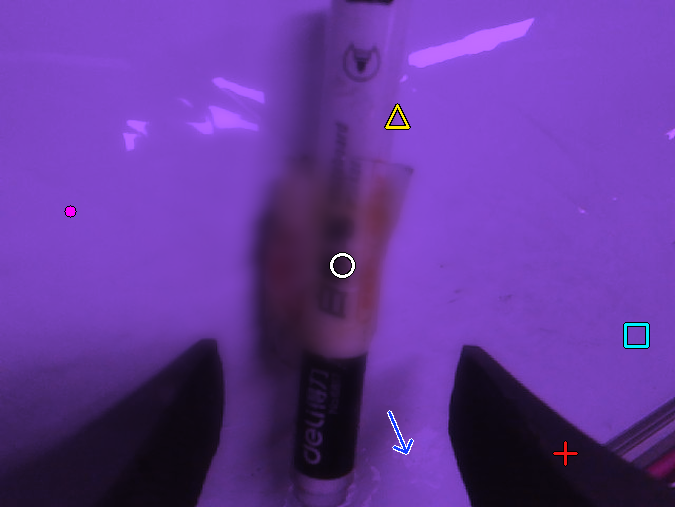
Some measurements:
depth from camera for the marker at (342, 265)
0.093 m
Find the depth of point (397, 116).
0.122 m
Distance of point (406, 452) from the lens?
0.153 m
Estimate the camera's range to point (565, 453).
0.075 m
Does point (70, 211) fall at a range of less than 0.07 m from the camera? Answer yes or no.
no
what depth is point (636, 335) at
0.175 m
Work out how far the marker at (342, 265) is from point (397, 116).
0.046 m
